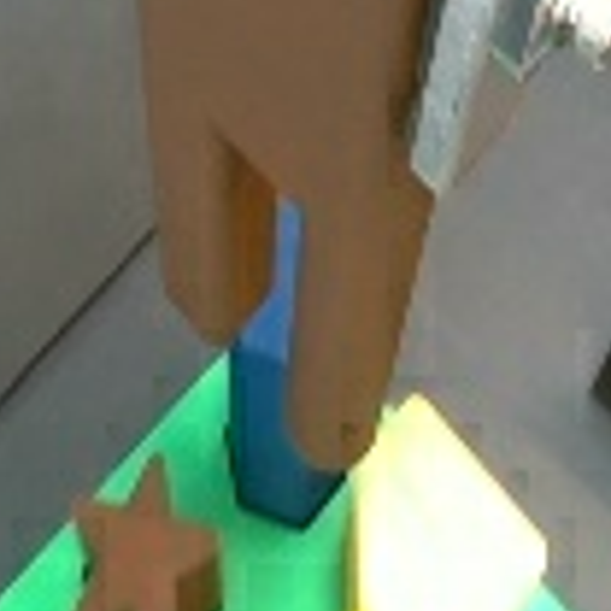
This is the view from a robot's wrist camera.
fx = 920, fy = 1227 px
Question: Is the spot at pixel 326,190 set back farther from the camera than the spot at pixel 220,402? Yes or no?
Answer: no

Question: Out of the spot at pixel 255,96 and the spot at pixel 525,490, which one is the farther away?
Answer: the spot at pixel 525,490

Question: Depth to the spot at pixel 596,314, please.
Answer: 493 mm

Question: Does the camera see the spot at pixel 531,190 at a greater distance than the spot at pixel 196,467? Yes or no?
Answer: yes

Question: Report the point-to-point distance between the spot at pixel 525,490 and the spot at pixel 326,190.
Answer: 320 mm

